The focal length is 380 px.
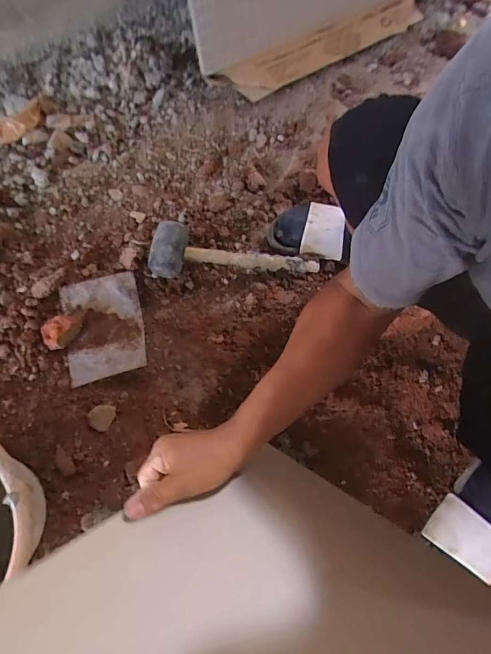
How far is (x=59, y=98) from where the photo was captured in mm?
861

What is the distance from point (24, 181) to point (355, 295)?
74.5 centimetres

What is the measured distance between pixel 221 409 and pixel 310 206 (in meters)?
0.407

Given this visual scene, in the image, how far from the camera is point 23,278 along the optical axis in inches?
28.07

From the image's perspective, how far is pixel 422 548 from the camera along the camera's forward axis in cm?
36.2

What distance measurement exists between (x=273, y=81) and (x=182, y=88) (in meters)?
0.209

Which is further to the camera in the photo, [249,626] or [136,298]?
[136,298]

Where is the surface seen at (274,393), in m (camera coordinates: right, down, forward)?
(0.029, 0.069, 0.395)

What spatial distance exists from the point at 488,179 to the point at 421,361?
1.640 ft

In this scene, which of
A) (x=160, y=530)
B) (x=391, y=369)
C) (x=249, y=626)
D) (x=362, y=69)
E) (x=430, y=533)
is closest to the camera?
(x=249, y=626)

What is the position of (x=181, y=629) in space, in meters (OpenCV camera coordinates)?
(-0.047, 0.222, 0.277)

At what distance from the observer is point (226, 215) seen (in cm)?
77.4

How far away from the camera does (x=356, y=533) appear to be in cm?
36.3

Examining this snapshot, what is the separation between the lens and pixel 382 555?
13.64 inches

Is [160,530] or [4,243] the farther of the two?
[4,243]

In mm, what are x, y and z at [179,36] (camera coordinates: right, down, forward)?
(-158, -695, 926)

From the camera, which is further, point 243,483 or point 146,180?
point 146,180

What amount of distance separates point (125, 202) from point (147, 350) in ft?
1.113

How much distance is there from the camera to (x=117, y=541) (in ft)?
1.054

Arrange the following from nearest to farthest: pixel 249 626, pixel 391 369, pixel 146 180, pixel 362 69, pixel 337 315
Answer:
pixel 249 626
pixel 337 315
pixel 391 369
pixel 146 180
pixel 362 69

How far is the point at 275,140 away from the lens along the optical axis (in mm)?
844

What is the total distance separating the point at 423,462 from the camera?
25.41 inches

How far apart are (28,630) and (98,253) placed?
2.029 feet
